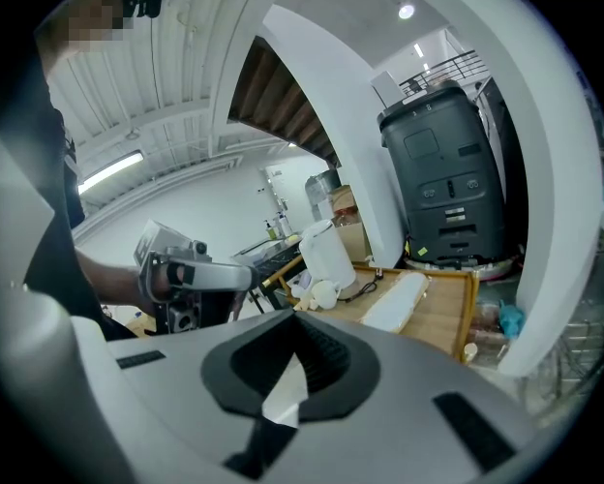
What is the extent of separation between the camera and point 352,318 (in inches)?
15.77

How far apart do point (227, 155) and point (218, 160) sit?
9.31 inches

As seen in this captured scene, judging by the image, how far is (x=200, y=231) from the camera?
2.65 metres

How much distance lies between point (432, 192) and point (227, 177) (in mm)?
3521

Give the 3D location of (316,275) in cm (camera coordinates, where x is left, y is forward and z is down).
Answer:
(-5.3, 54.8, 12.7)

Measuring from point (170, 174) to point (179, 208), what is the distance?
0.73 meters

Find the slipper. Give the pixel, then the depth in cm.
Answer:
(397, 299), 34.7 cm

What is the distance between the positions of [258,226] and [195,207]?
4.737 feet

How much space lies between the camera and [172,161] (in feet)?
6.54

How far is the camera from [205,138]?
1.90 m

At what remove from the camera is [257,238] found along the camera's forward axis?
323.8cm

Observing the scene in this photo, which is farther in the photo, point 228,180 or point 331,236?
point 228,180

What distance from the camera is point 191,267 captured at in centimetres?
12.3

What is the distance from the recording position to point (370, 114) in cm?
93.4

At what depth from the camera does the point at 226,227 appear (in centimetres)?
292.2

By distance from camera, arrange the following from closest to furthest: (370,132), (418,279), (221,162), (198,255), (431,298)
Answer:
(198,255), (431,298), (418,279), (370,132), (221,162)

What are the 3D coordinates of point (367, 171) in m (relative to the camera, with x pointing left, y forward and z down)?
(-0.396, 0.800, -0.425)

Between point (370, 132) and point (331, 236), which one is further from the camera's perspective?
point (370, 132)
